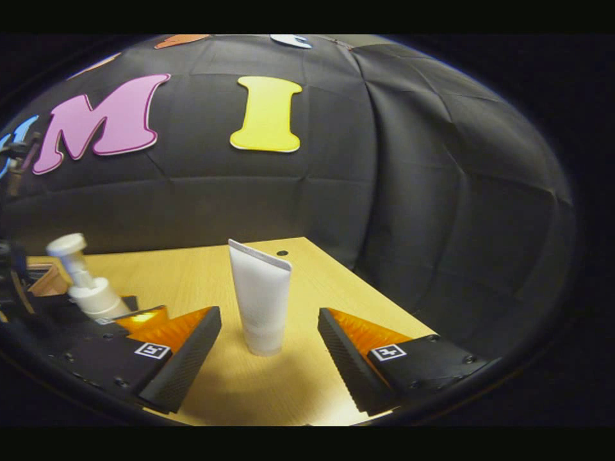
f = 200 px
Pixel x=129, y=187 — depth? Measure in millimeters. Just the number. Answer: 285
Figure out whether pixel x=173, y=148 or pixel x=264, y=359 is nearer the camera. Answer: pixel x=264, y=359
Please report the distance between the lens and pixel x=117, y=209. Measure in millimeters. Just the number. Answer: 287
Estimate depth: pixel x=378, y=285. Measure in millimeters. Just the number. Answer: 684
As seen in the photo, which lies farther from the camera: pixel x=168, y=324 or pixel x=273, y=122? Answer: pixel x=273, y=122
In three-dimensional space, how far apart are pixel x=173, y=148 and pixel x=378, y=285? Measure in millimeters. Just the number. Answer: 810
